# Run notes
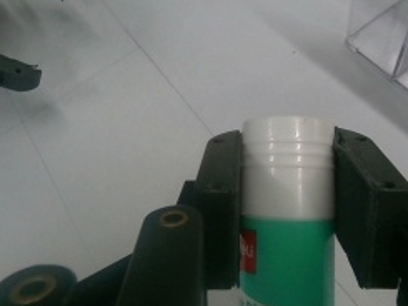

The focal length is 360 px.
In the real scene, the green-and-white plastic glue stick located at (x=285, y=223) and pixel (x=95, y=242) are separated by 0.15 m, point to point.
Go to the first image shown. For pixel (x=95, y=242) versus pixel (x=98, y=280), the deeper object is pixel (x=95, y=242).
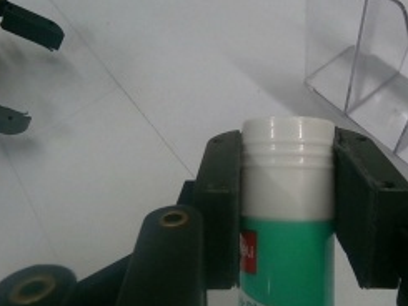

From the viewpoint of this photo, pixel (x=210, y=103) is 0.26 m away.
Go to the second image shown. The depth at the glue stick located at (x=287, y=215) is 0.09 m.
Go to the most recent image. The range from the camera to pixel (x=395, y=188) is 0.07 m.
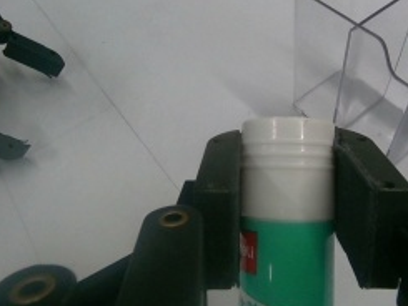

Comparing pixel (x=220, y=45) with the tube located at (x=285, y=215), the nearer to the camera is the tube located at (x=285, y=215).
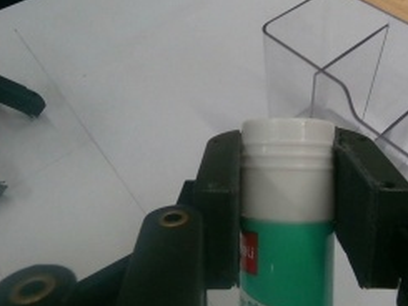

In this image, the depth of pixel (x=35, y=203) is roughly 0.28 m.
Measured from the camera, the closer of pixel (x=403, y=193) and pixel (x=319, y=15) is pixel (x=403, y=193).
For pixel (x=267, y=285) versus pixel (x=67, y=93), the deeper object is pixel (x=67, y=93).
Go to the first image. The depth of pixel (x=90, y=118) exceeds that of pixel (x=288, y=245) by 0.16 m.
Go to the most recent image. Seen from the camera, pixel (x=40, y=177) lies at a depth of 0.29 m.
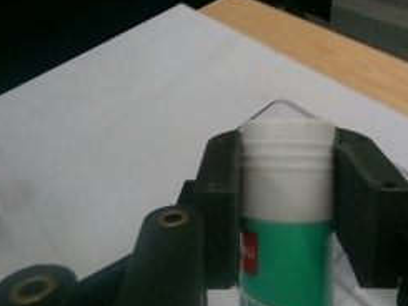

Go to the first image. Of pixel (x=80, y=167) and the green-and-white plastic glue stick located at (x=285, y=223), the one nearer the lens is the green-and-white plastic glue stick located at (x=285, y=223).
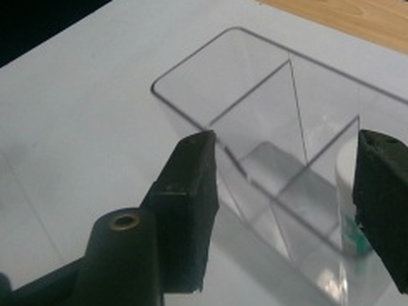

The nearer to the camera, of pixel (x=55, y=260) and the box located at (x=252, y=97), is the box located at (x=252, y=97).
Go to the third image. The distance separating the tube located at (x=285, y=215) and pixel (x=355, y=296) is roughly 0.14 m.
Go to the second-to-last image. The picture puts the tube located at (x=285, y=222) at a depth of 0.09 m.
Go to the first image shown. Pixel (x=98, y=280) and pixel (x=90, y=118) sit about 0.19 m from each other.
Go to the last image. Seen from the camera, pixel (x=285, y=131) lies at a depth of 0.21 m.
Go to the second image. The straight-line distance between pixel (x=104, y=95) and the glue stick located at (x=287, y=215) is 0.23 m.
